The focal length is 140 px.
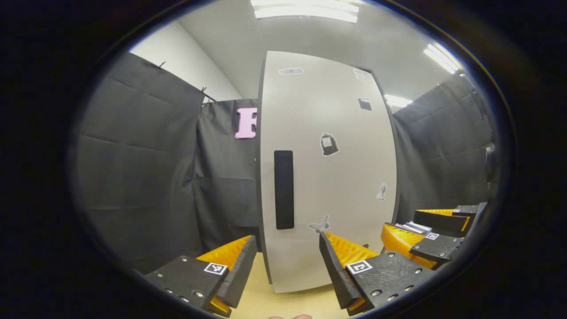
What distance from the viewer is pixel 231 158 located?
0.97 metres

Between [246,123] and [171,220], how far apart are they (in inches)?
38.82

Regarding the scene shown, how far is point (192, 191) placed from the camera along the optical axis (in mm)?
878

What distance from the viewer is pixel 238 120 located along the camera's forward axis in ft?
3.50

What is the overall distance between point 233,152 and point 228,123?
293 millimetres

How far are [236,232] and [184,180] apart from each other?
546 millimetres

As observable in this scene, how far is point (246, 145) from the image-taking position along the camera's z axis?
3.310 ft

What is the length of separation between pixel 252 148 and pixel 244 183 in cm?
29.4

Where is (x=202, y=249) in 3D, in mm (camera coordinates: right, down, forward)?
(-631, 776, 770)

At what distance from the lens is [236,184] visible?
0.91m

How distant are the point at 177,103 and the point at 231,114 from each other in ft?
1.56

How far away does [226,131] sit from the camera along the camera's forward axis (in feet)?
3.37

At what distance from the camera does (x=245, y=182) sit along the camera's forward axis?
3.025 ft

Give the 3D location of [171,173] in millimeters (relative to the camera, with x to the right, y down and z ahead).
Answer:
(-729, 90, 717)

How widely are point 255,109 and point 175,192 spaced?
0.94 metres

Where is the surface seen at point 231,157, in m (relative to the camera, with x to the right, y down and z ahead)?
(-0.367, -0.038, 0.971)

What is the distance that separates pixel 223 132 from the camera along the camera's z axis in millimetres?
1024

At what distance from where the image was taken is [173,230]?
1.996ft
